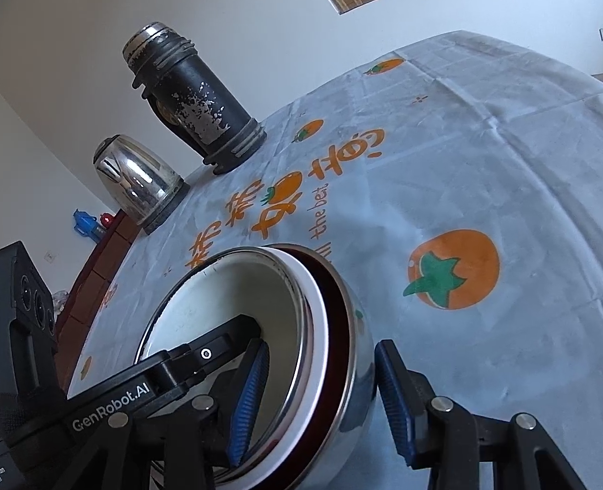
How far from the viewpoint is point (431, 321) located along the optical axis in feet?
0.43

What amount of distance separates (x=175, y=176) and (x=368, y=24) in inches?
54.15

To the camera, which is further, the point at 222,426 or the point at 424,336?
the point at 424,336

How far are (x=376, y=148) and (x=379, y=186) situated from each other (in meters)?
0.07

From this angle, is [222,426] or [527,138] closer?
[222,426]

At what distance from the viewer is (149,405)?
0.09 metres

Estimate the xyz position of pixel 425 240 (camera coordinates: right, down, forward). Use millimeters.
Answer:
(76, -4, 168)

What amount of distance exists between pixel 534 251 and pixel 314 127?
0.36 meters

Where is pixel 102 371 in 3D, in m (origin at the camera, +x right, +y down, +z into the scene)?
(-0.319, 0.188, 0.351)

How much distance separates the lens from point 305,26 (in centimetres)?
130.7

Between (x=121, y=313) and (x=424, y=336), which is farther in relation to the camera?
(x=121, y=313)

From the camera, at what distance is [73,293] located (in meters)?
1.70

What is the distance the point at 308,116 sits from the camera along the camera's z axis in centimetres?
48.3

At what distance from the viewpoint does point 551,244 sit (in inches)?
4.47

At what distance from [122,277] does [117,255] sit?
5.887 ft

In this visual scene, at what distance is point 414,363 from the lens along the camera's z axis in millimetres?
124

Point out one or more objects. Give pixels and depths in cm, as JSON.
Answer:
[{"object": "steel kettle", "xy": [137, 180], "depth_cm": 58.6}, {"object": "counter", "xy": [531, 171], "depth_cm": 14.8}, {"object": "black flask", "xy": [197, 99], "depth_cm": 43.9}]

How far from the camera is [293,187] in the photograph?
1.041 ft
